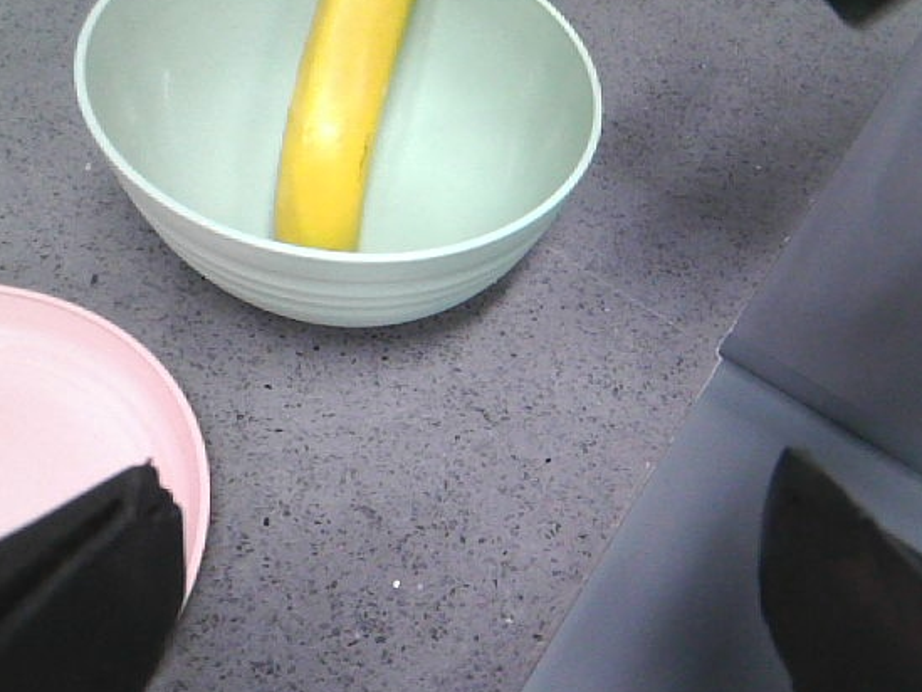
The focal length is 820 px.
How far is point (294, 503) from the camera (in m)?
0.315
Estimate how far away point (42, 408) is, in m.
0.312
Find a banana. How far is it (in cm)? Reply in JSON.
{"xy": [360, 22], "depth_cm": 34.9}
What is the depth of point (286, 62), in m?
0.396
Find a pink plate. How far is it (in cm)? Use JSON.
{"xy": [69, 403], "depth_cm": 31.4}
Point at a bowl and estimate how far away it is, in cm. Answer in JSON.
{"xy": [185, 73], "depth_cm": 35.7}
